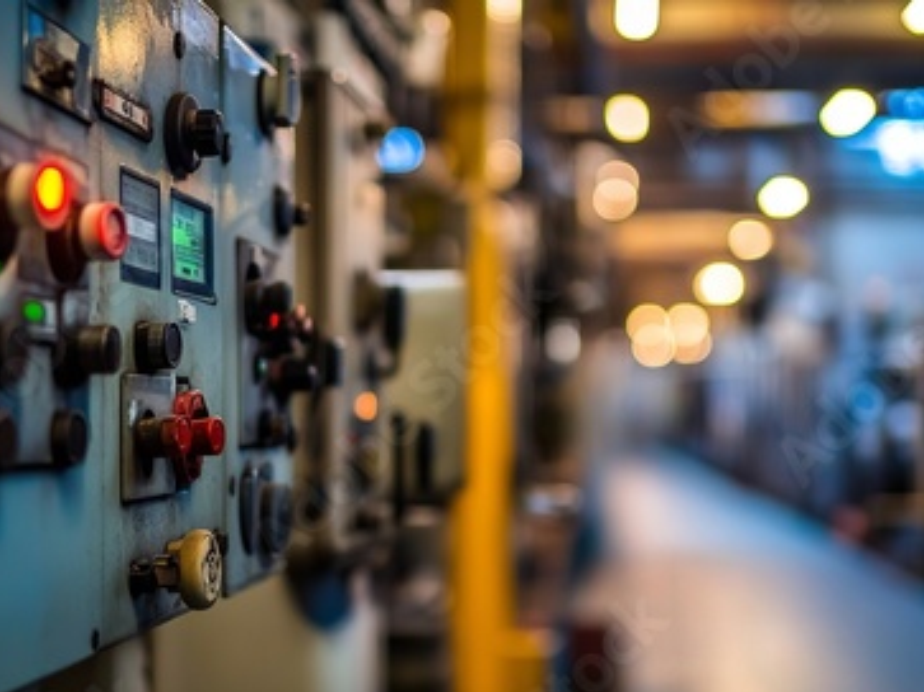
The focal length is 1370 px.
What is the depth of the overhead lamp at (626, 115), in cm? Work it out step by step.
Edge pixels: (626, 93), (626, 142)
Real size ≈ 19.3 cm
Size in pixels = 142 - 93 = 49 px
Distance from the camera = focal length * real size / size in pixels = 1370 * 19.3 / 49 = 539.6 cm
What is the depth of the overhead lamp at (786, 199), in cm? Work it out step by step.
Edge pixels: (756, 196), (810, 196)
Real size ≈ 27.2 cm
Size in pixels = 810 - 756 = 54 px
Distance from the camera = focal length * real size / size in pixels = 1370 * 27.2 / 54 = 690.1 cm
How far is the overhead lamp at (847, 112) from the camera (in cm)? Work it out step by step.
Edge pixels: (818, 112), (876, 112)
Real size ≈ 21.4 cm
Size in pixels = 876 - 818 = 58 px
Distance from the camera = focal length * real size / size in pixels = 1370 * 21.4 / 58 = 505.5 cm
